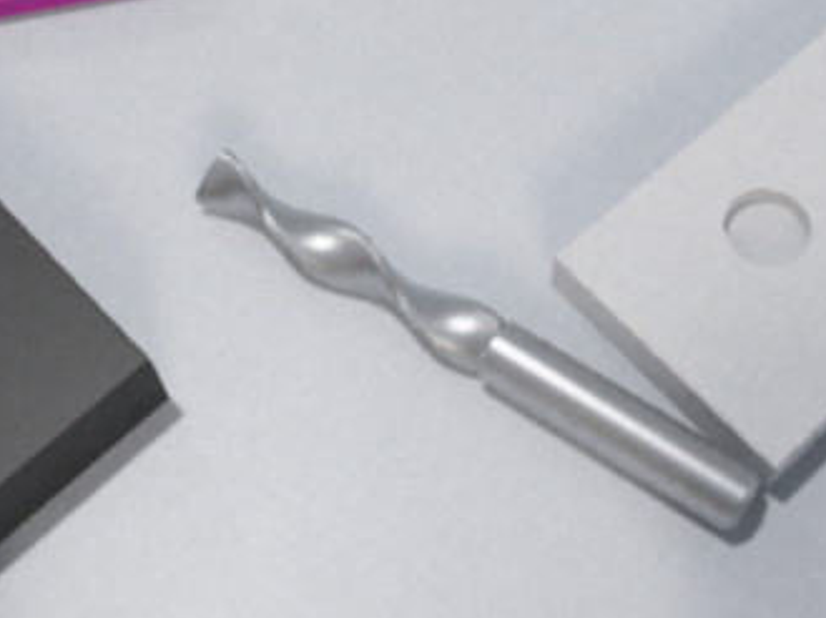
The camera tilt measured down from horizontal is 66°.
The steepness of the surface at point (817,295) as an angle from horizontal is 0°.
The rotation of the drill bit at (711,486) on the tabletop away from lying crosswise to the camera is 34°.
